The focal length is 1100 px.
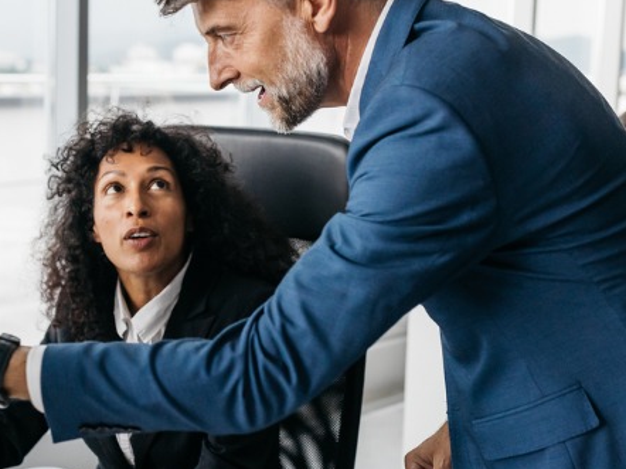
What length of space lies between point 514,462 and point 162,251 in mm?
789

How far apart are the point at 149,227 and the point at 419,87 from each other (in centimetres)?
81

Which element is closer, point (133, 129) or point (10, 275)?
point (133, 129)

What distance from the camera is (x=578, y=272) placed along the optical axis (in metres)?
1.22

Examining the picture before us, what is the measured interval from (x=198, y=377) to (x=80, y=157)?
907mm

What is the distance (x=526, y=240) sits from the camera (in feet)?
3.97

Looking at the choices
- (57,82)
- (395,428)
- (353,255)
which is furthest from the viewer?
(395,428)

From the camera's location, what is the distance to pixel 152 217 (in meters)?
1.85

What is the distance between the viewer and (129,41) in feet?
11.8

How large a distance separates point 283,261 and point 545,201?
0.76m

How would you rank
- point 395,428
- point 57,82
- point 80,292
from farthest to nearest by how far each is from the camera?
point 395,428
point 57,82
point 80,292

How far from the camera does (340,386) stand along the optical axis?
1828 mm

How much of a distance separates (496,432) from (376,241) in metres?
0.30

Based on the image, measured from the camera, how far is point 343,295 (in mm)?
1139

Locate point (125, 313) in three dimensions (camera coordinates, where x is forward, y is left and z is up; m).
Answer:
(1.90, 0.33, -0.14)

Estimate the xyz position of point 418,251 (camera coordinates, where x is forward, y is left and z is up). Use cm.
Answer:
(113, -11, -2)

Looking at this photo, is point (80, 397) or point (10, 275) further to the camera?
point (10, 275)

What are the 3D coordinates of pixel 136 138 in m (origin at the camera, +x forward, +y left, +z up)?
(1.94, 0.31, 0.17)

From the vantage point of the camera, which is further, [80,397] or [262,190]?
[262,190]

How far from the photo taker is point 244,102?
4.21m

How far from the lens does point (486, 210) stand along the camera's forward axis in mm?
1137

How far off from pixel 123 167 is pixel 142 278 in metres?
0.19

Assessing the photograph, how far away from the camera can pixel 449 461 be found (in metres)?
1.62
